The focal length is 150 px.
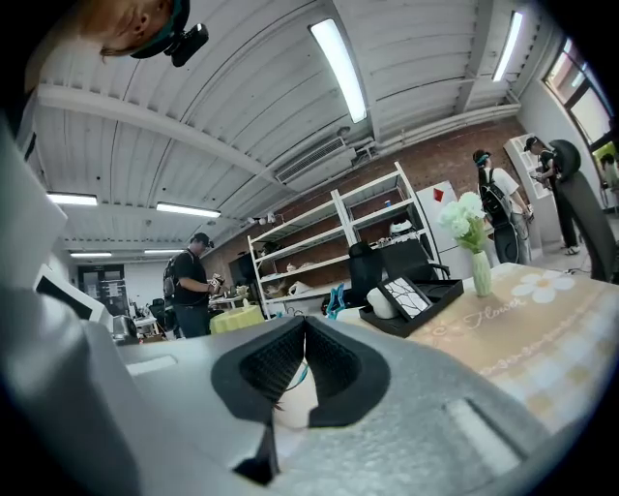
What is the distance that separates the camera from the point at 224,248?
14.172 feet

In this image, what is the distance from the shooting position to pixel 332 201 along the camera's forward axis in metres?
2.122

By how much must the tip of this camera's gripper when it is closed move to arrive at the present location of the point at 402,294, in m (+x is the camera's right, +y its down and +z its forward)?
(0.286, 0.090, 0.255)

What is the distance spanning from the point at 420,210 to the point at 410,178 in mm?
963

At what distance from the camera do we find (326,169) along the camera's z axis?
7.802 ft

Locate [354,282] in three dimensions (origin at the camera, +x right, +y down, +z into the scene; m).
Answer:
(0.570, 0.446, 1.624)

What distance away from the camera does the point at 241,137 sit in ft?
5.290

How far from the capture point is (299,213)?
121.98 inches

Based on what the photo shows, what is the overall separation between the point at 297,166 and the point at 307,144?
0.381 metres

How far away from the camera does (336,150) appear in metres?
1.999

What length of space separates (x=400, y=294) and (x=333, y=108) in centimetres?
228.8

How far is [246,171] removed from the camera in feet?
7.575

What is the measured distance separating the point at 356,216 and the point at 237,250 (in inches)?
130.43

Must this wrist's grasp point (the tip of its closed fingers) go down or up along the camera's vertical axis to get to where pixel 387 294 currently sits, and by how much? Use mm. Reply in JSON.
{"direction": "down", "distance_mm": 88}

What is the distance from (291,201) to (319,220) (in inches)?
33.12

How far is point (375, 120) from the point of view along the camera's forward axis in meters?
1.624

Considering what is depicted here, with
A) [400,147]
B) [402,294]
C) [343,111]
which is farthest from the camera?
[400,147]

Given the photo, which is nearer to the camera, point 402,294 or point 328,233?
point 402,294

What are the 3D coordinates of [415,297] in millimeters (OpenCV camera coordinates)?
(314, 153, 346)

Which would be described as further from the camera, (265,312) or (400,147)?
(265,312)

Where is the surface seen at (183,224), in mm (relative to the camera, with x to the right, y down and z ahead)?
(-3080, -500, 3043)

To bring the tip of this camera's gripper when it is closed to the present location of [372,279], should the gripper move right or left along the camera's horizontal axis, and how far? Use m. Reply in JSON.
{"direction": "right", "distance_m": 0.710}

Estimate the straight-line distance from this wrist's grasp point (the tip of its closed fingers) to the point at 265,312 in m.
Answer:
3.453

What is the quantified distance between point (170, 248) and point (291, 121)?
4704 millimetres

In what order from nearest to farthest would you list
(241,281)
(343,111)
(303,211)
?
(343,111) < (303,211) < (241,281)

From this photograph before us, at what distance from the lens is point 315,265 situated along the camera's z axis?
226.6cm

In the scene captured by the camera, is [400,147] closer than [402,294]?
No
